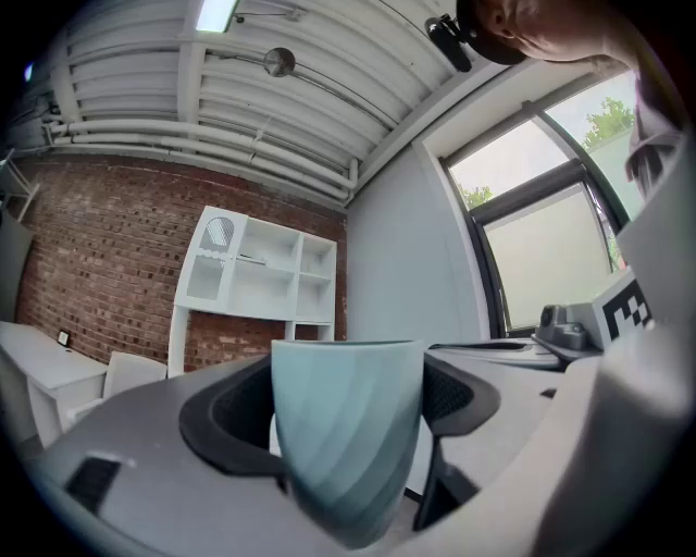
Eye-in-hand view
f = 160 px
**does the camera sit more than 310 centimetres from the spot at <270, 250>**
No

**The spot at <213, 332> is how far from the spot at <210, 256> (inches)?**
Close to 21.4 inches.

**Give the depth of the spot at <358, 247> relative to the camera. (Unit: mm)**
It's 1645 millimetres away.

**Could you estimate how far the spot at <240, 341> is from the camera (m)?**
Somewhere near 1.013 metres.

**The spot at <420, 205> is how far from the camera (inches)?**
About 42.6 inches.

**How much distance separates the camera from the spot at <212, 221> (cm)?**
I'd estimate 82.4 centimetres.

